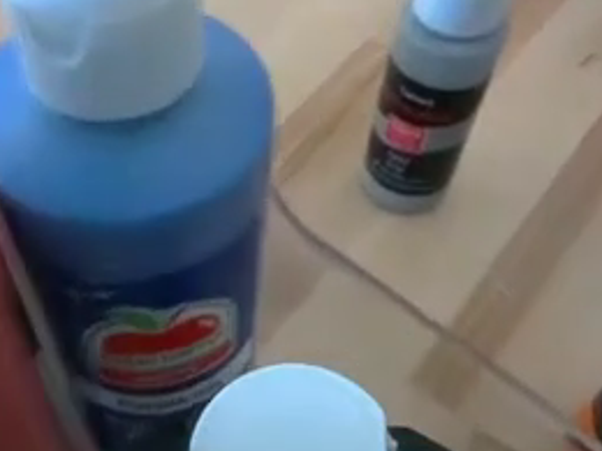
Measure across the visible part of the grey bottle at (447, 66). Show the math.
True size ≈ 3.1 cm
Edges: (391, 47), (488, 80)
Size in pixels = sqrt((488 - 391)^2 + (80 - 47)^2) = 102 px
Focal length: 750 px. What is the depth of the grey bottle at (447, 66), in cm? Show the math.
Distance = focal length * true size / size in pixels = 750 * 3.1 / 102 = 22.8 cm
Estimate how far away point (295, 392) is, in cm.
9.5
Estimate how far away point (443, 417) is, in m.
0.24
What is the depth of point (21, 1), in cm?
9.3
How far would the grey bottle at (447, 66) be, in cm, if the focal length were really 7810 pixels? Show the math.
Distance = focal length * true size / size in pixels = 7810 * 3.1 / 102 = 237.4 cm
